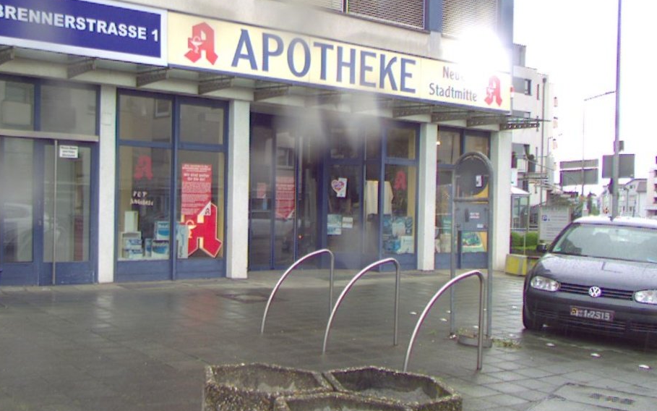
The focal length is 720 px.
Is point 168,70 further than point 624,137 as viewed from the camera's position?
No

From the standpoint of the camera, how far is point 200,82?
11.9 metres

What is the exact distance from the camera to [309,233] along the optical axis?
17.3 metres

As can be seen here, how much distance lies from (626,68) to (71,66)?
50.7ft

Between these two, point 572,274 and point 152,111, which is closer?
point 572,274

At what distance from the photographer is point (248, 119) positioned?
1427 cm

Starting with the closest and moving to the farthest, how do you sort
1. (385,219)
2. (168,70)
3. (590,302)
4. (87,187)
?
(590,302) < (168,70) < (87,187) < (385,219)

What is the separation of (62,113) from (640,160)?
15133 millimetres

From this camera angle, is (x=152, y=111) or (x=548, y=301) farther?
(x=152, y=111)

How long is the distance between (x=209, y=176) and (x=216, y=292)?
253 cm

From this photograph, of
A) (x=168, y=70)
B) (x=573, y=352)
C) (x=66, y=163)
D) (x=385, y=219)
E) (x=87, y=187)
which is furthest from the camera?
(x=385, y=219)

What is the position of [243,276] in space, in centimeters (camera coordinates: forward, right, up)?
(1250, -150, -120)

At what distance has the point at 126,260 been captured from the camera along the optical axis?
439 inches

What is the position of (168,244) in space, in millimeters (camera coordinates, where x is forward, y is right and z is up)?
(11807, -2690, -624)

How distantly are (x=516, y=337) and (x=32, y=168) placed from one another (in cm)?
690

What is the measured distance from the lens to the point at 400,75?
14.9 m

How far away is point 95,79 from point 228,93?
2485 mm

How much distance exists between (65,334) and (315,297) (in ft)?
14.4

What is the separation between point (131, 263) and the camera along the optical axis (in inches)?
441

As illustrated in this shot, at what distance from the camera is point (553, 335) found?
29.8 feet

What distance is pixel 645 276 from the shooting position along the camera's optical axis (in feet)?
28.7

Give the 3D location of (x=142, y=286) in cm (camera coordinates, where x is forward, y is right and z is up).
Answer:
(1056, -280, -118)

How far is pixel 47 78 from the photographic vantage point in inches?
404
